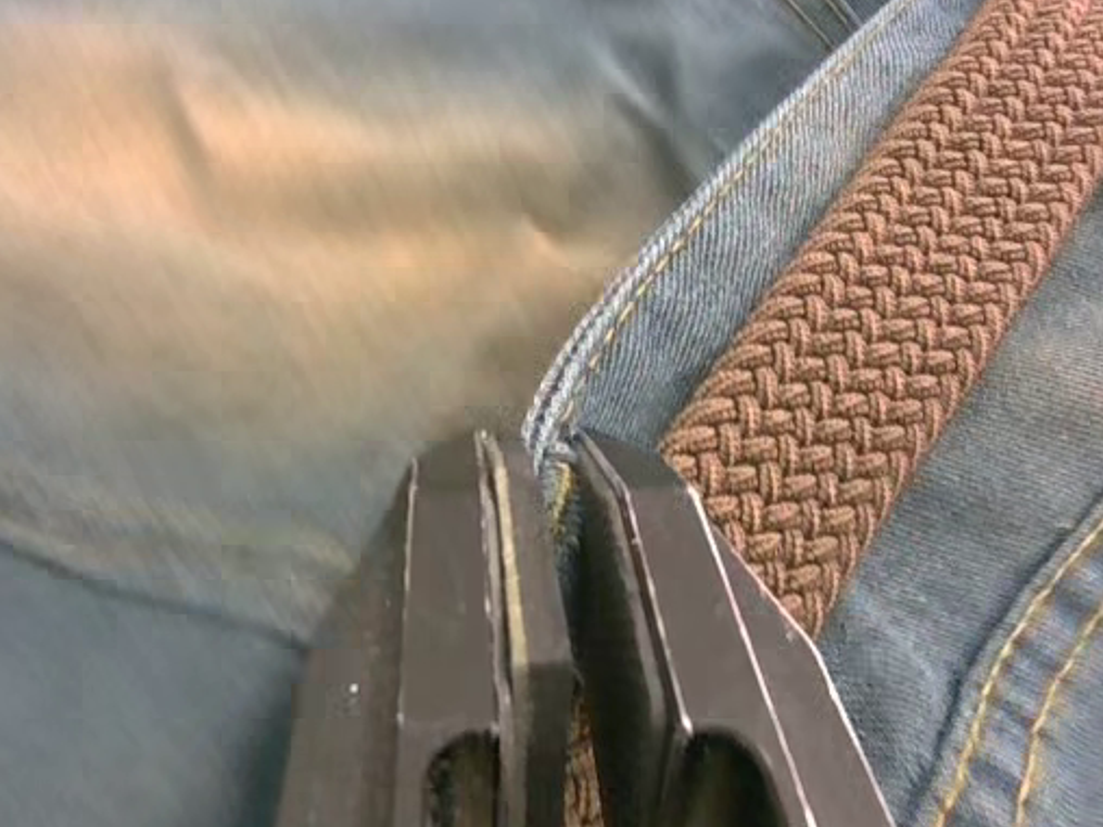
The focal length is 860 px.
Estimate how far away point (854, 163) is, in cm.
12.6
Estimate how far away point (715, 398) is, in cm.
10.0
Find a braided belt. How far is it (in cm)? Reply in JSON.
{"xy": [891, 344], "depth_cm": 10.5}
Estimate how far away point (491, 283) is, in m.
0.119
